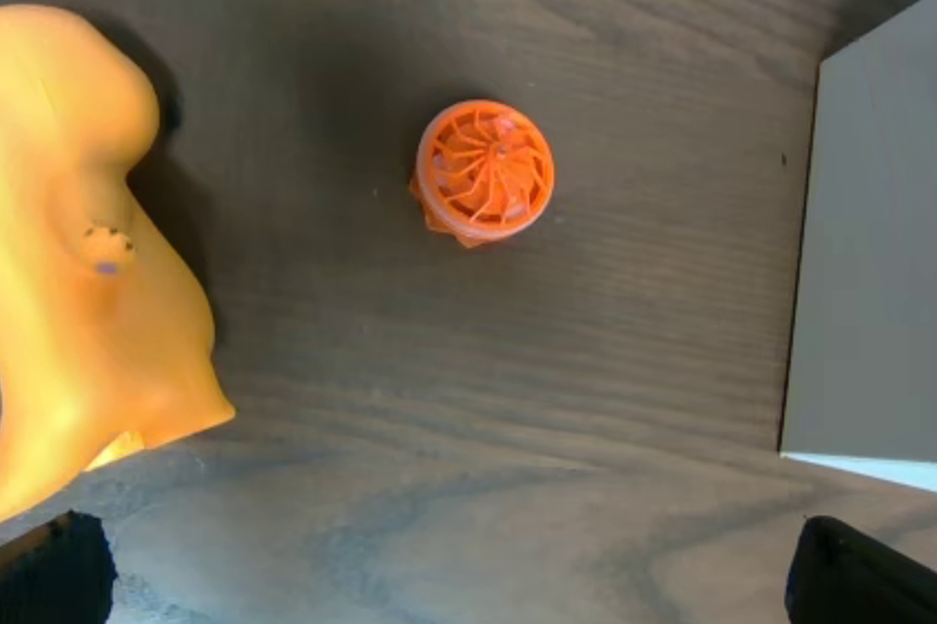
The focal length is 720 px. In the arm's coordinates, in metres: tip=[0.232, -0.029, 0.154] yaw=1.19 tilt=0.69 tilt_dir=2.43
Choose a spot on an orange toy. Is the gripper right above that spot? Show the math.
Orange toy: pixel (23, 113)
Where the gripper would land: (313, 480)
Error right in the picture ≈ -0.089 m
Error up in the picture ≈ 0.100 m
Picture right, in the arm's axes = (cos(yaw), sin(yaw)) = (cos(1.19), sin(1.19)) = (0.372, 0.928)
Picture up, in the arm's axes = (-sin(yaw), cos(yaw)) = (-0.928, 0.372)
Move = error right * picture right + error up * picture up = -0.089 * (0.372, 0.928) + 0.100 * (-0.928, 0.372) = (-0.126, -0.045) m
New position = tip + move = (0.232, -0.029) + (-0.126, -0.045) = (0.106, -0.074) m
Distance to move = sqrt((-0.126)^2 + (-0.045)^2) = 0.134 m
Lined up (within 0.02 m)? 0.134 >= 0.02, so no
